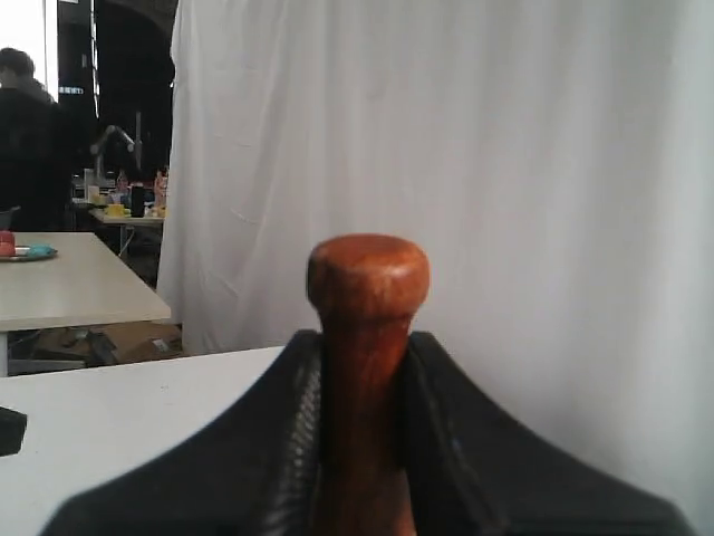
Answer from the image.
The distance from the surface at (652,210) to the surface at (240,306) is one hundred eighteen centimetres.
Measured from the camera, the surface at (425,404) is nine centimetres away.
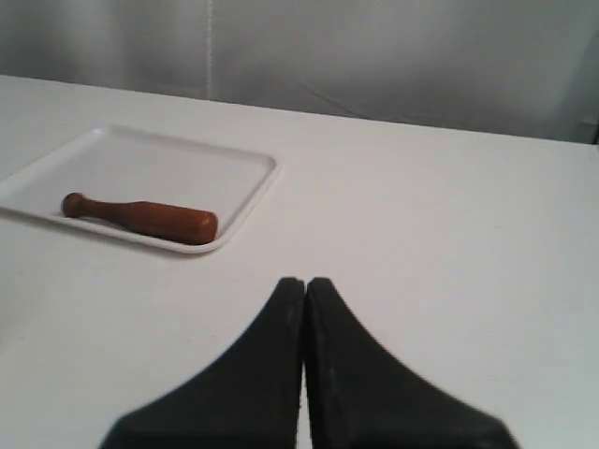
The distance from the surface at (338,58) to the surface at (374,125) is fourteen centimetres.
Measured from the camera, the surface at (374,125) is sixty-eight centimetres away.
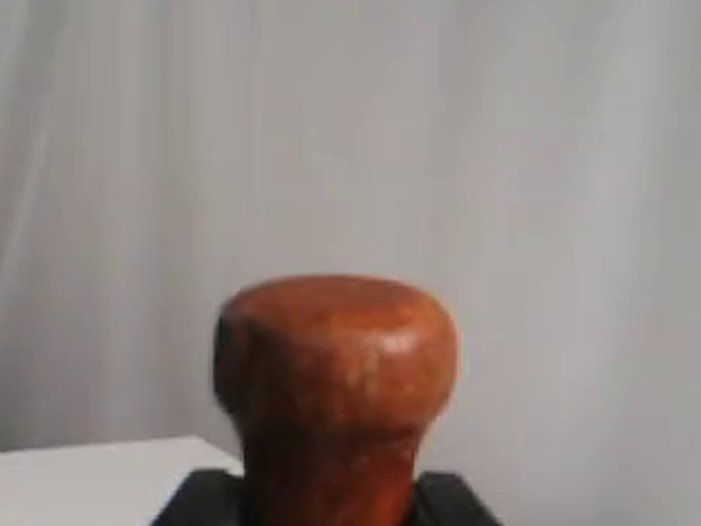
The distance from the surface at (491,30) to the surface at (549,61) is six centimetres.
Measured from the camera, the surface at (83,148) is one hundred twenty-eight centimetres away.
